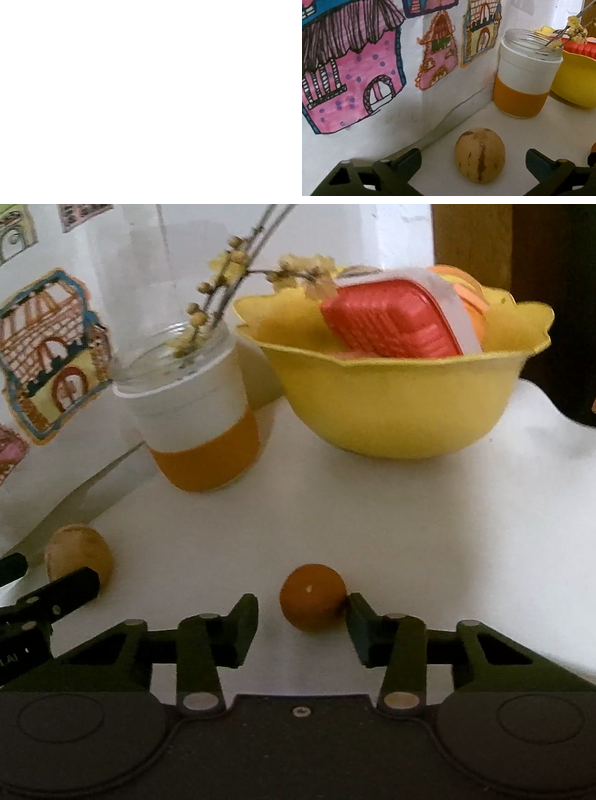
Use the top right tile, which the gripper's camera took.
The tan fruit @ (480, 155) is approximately 1.8 inches in width.
